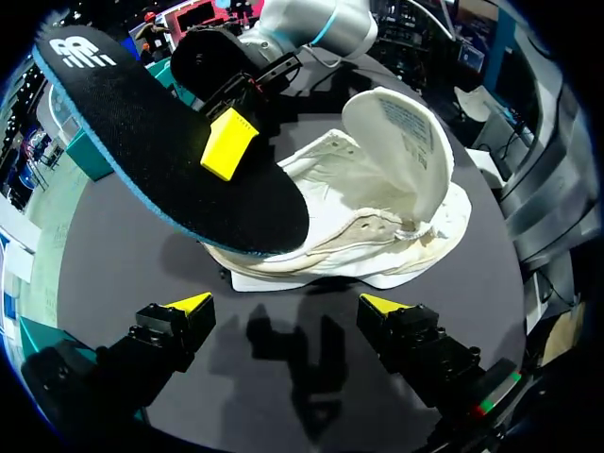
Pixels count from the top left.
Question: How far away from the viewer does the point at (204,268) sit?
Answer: 21.3cm

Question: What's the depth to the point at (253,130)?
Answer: 11.3cm

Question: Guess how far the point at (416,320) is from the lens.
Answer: 6.4cm

